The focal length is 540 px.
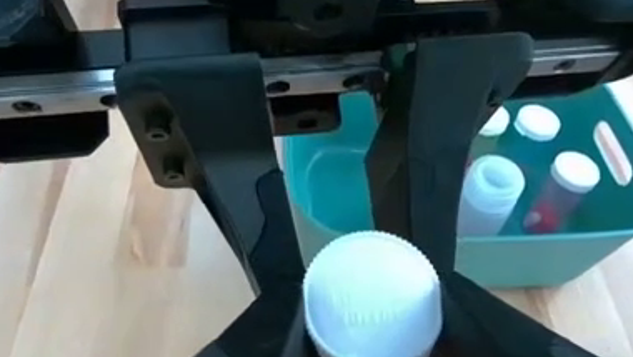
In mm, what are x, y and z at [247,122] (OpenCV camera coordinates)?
(-15, -12, 117)

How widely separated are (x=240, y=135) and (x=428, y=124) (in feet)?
0.14

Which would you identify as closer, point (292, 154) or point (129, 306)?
point (129, 306)

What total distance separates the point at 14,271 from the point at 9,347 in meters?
0.05

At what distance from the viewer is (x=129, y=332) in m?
0.29

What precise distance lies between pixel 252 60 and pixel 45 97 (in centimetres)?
5.1

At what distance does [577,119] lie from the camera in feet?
1.13

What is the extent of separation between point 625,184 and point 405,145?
24.2 centimetres

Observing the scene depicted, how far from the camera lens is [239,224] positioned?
114 mm

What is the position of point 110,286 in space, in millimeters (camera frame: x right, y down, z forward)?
(-119, 62, 311)

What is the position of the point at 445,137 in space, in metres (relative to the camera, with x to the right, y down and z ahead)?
(0.029, -0.009, 0.122)

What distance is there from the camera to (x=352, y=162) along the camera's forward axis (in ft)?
1.25

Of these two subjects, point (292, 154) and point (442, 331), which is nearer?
point (442, 331)

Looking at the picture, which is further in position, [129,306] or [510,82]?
[129,306]

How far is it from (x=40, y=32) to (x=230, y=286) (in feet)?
0.73

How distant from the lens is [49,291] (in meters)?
0.31

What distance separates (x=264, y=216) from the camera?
0.379 feet

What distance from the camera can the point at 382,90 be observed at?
147mm

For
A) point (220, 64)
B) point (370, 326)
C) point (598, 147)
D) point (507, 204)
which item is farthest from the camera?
point (598, 147)

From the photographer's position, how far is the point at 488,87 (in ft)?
0.40

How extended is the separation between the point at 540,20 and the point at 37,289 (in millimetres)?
294

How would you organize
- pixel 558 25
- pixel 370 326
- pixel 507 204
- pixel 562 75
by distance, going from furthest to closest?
pixel 507 204 → pixel 562 75 → pixel 558 25 → pixel 370 326

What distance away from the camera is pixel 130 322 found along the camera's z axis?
0.975 ft
